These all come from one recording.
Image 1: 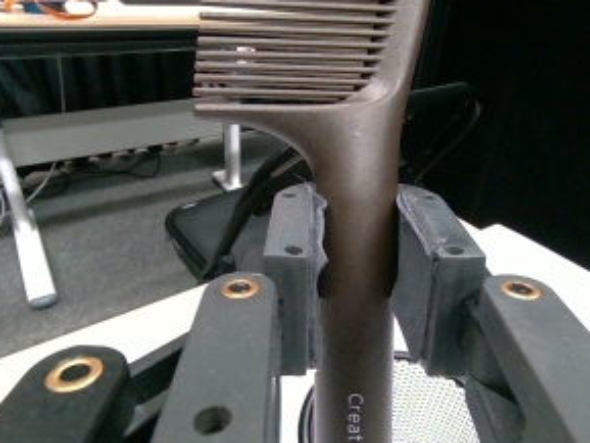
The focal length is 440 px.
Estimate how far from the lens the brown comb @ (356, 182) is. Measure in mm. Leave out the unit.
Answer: 97
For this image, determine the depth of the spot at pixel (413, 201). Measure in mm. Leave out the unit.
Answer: 100
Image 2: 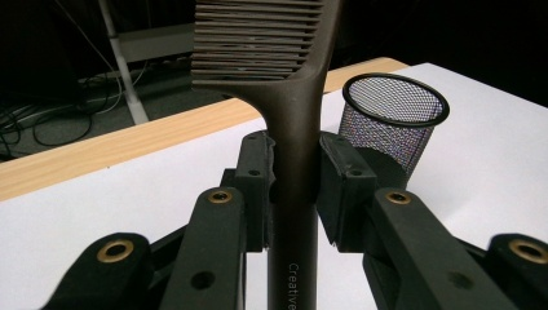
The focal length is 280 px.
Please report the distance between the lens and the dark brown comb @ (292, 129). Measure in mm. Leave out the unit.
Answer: 97
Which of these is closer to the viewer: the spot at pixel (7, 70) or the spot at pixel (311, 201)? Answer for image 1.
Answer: spot at pixel (311, 201)
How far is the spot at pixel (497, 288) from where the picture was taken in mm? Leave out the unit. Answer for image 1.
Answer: 72
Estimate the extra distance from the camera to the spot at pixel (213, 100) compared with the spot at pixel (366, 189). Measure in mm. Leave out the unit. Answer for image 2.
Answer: 1622
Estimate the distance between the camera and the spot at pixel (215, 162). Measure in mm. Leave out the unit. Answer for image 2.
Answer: 320
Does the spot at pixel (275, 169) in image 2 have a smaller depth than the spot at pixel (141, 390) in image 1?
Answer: no
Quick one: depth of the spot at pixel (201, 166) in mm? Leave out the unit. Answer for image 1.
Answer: 2080
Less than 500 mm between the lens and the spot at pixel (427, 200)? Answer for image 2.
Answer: yes
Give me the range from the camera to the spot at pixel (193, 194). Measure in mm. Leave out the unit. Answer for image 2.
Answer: 282
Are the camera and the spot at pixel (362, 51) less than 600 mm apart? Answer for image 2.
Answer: no
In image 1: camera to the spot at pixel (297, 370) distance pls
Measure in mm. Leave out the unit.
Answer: 85
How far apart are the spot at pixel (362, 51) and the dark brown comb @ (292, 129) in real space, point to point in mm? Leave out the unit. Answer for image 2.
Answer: 831
